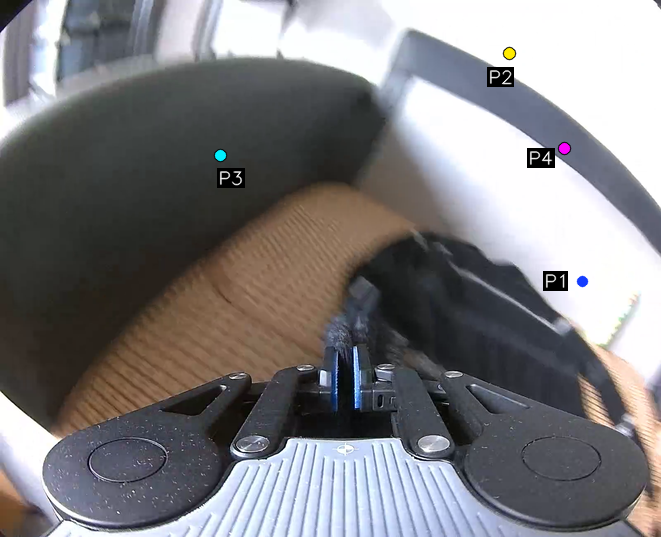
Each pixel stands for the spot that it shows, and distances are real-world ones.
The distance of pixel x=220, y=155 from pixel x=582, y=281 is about 85.2 cm.
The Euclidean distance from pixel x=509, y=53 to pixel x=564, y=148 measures 27.2 cm.
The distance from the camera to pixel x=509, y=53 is 50.6 cm.
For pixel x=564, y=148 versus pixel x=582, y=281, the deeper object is pixel x=582, y=281.
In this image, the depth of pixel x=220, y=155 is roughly 30.1 cm.
